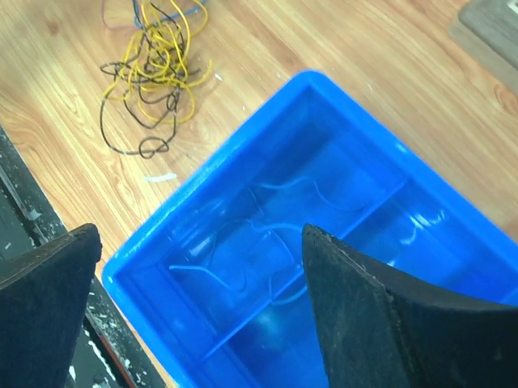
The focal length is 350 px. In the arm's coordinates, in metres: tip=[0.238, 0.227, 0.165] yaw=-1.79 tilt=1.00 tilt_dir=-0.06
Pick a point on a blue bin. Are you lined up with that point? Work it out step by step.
Blue bin: at (203, 279)
Spot straight below the gripper: (250, 230)
Error right in the image ~ -0.041 m
Error up in the image ~ -0.042 m
Image right, in the arm's axes = (cos(yaw), sin(yaw)) = (cos(-1.79), sin(-1.79)) = (-0.217, -0.976)
Image up, in the arm's axes = (-sin(yaw), cos(yaw)) = (0.976, -0.217)
Move = error right * image right + error up * image up = -0.041 * (-0.217, -0.976) + (-0.042) * (0.976, -0.217) = (-0.032, 0.049) m
New position = tip + move = (0.238, 0.227) + (-0.032, 0.049) = (0.206, 0.276) m
Distance to move = sqrt((-0.032)**2 + 0.049**2) = 0.059 m
Lined up (within 0.02 m)? 0.059 >= 0.02, so no
